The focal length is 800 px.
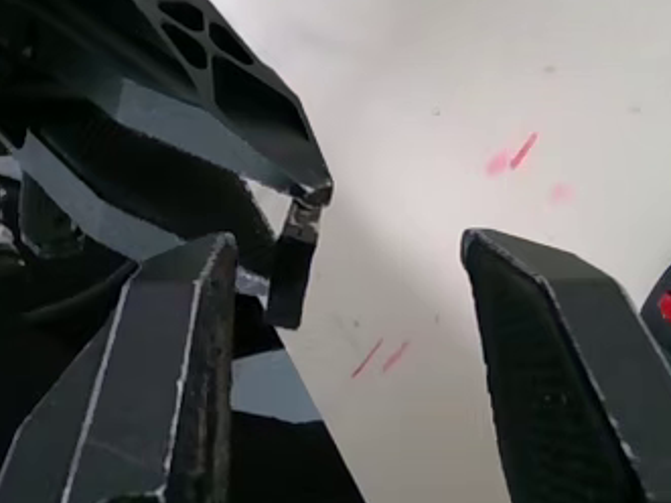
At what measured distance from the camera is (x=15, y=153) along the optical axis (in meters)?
0.142

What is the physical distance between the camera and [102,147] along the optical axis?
13.5cm

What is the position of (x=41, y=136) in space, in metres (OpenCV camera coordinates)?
(-0.052, -0.020, 0.135)

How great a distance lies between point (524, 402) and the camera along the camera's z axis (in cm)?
8.3

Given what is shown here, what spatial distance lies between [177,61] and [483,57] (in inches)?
7.92

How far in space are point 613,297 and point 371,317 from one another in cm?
23.5

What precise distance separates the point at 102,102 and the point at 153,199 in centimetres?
1.8

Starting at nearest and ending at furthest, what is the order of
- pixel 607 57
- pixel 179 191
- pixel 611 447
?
pixel 611 447, pixel 179 191, pixel 607 57

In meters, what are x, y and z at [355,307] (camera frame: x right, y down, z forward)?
(0.007, 0.022, 0.317)

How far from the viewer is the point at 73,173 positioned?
0.131 meters

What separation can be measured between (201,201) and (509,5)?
198 millimetres

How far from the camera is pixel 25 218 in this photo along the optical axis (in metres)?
0.155

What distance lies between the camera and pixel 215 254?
85 mm

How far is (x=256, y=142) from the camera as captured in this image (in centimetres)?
10.8

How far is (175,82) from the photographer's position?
0.110 m

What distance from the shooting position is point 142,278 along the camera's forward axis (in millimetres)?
78

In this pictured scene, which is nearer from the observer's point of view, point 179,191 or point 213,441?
point 213,441

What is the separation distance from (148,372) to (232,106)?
5.6 centimetres

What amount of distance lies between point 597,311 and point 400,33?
27.2 centimetres

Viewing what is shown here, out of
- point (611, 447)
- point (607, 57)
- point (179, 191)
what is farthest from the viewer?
point (607, 57)

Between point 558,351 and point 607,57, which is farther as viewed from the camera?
point 607,57

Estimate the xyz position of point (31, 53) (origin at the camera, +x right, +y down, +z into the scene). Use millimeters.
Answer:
(-52, -34, 128)
